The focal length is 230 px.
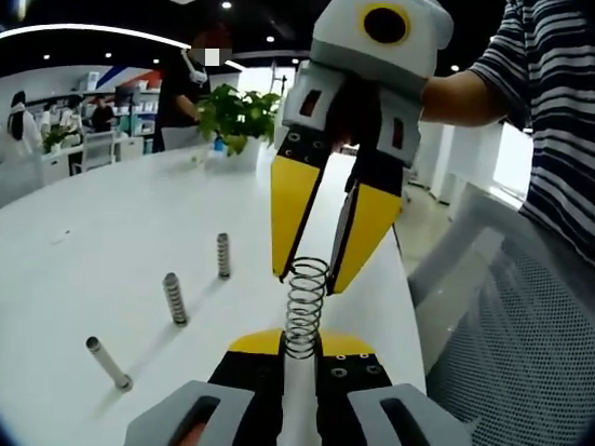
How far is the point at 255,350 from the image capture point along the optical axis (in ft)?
0.27

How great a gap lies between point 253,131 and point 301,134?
2.433 feet

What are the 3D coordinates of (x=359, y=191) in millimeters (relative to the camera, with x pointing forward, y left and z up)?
(94, -26, 13)

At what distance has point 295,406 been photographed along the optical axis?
0.13 m

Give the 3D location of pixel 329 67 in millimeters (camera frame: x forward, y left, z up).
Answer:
(122, -20, 101)

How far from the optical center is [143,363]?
13.4 centimetres

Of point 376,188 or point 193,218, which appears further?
point 193,218

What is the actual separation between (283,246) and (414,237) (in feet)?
9.34

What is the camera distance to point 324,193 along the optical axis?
0.65 m

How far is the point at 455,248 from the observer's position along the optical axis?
256 mm

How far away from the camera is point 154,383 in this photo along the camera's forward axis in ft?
0.40

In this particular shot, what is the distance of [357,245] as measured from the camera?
89mm

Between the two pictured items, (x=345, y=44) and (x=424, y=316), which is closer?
(x=345, y=44)

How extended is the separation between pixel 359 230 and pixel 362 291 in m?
0.21

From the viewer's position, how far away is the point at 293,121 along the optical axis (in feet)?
0.35

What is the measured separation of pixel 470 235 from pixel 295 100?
0.912ft

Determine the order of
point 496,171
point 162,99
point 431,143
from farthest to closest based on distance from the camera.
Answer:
1. point 431,143
2. point 496,171
3. point 162,99
